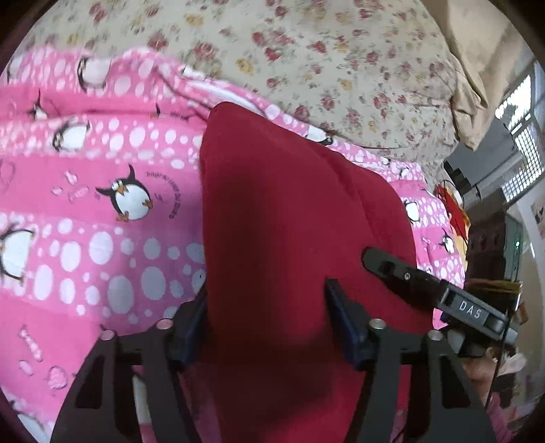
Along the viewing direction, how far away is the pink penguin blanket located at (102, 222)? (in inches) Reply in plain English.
Looking through the camera, the pink penguin blanket located at (102, 222) is about 4.6 in away.
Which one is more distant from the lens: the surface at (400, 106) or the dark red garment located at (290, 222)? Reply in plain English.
Looking at the surface at (400, 106) and the dark red garment located at (290, 222), the one further back is the surface at (400, 106).
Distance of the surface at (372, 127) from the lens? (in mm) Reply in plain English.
In camera coordinates, the surface at (372, 127) has a depth of 334 mm.
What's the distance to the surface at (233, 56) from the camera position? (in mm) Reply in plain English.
The surface at (233, 56) is at a depth of 192 mm.
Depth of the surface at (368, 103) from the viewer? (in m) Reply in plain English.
The camera sees the surface at (368, 103) at a depth of 0.314 m.
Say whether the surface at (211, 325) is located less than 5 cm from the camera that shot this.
No
